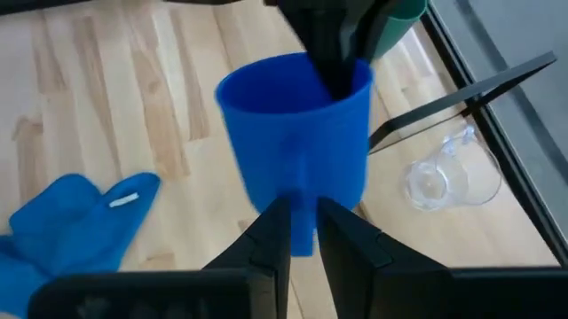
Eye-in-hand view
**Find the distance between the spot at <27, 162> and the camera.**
38.5 centimetres from the camera.

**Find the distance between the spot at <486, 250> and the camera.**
36.0 centimetres from the camera.

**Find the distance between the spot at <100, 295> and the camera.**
3.4 centimetres from the camera.

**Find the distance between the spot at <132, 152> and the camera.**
40.2 centimetres from the camera.

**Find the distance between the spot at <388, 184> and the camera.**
37.3 centimetres from the camera.

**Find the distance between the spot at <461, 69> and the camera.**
47.2 centimetres from the camera.

